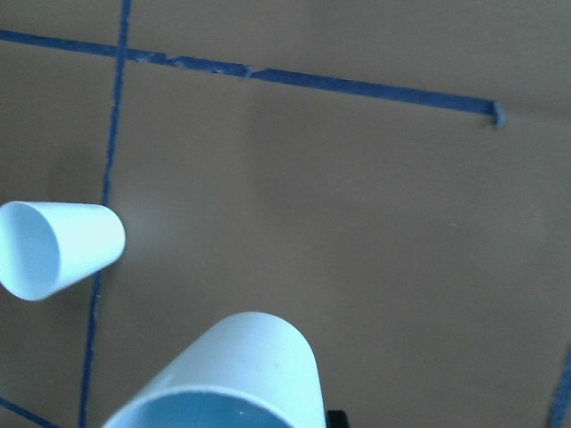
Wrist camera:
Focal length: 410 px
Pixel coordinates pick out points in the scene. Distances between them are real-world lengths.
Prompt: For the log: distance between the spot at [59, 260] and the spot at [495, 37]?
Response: ~33.9cm

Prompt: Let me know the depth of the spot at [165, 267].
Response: ~37.3cm

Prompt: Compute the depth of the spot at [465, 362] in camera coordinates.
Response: ~29.8cm

